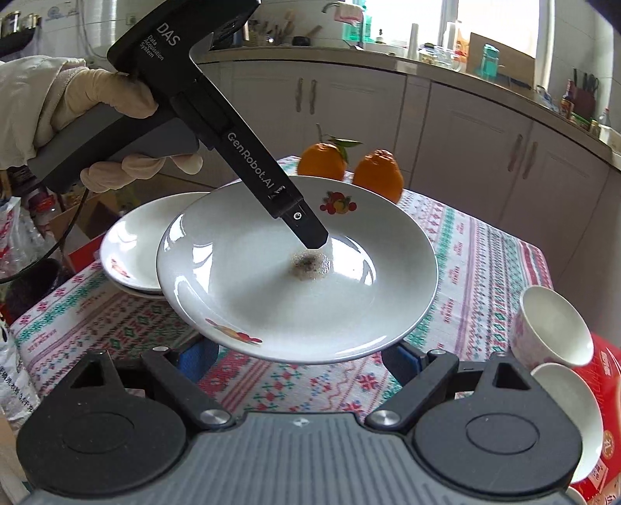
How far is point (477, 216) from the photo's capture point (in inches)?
36.54

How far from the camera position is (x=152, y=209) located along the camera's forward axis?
323 mm

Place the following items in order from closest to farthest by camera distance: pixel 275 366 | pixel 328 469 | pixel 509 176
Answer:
1. pixel 328 469
2. pixel 275 366
3. pixel 509 176

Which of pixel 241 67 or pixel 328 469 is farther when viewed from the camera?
pixel 241 67

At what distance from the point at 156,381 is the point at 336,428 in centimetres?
5.0

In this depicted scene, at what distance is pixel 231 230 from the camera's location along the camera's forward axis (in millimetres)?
187

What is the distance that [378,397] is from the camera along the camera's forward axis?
0.202m

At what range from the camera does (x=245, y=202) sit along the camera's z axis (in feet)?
0.646

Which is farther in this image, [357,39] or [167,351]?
[357,39]

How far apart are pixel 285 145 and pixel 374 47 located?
732 mm

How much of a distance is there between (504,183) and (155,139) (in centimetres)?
106.8

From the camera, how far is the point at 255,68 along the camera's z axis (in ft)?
3.263

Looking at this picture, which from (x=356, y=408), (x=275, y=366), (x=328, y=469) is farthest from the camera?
(x=275, y=366)

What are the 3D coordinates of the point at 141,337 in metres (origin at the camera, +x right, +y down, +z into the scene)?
(-0.141, 0.062, 0.223)

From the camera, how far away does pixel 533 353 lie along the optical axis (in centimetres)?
19.0

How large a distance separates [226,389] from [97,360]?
14.1 cm

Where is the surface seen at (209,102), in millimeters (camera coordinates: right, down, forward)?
(-47, -84, 126)

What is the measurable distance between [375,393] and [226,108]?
0.711ft

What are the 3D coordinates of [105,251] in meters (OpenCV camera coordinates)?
(-0.195, -0.015, 0.242)

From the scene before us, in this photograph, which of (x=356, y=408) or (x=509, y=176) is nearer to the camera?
(x=356, y=408)

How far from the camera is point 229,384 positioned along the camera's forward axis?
7.93 inches

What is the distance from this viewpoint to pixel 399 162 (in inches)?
38.46

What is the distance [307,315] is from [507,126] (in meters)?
1.007
